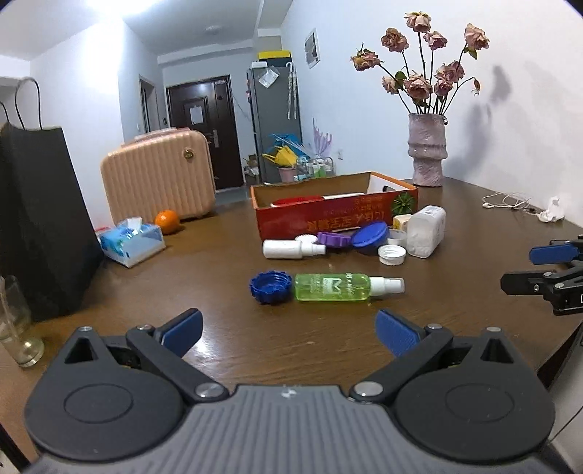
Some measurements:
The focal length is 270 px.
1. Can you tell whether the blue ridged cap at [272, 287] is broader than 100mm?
No
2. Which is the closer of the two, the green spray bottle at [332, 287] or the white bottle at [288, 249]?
green spray bottle
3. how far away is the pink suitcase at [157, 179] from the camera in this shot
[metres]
0.634
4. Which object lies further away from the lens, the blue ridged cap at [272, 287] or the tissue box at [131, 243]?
tissue box
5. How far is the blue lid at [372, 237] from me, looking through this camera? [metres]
0.410
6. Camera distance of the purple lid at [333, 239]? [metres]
0.427
